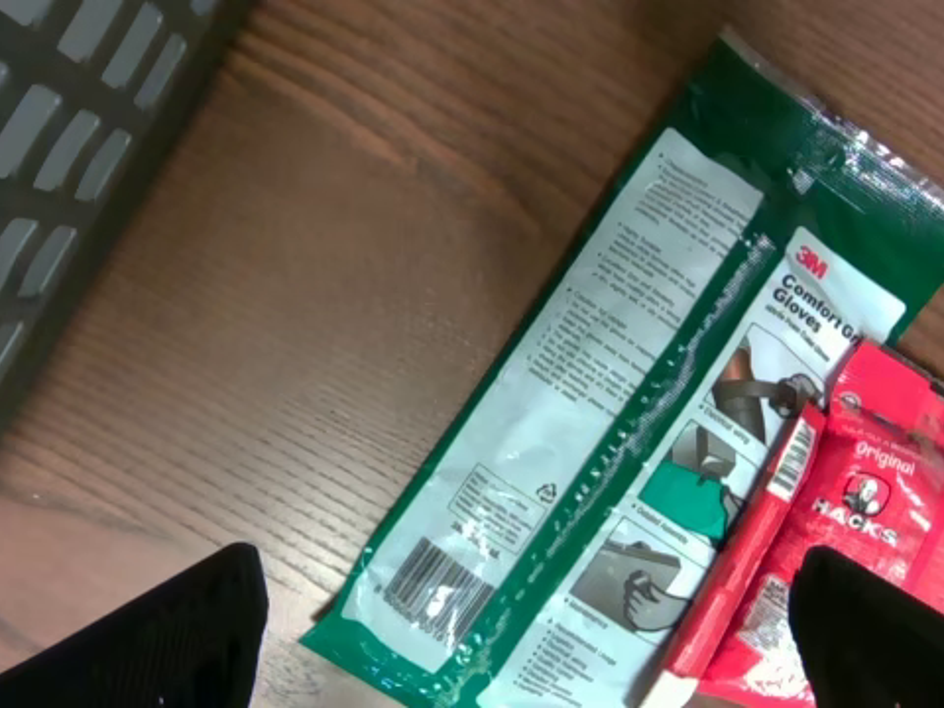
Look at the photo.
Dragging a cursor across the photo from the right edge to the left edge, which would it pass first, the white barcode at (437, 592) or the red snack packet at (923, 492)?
the red snack packet

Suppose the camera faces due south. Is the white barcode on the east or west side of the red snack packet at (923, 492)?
east

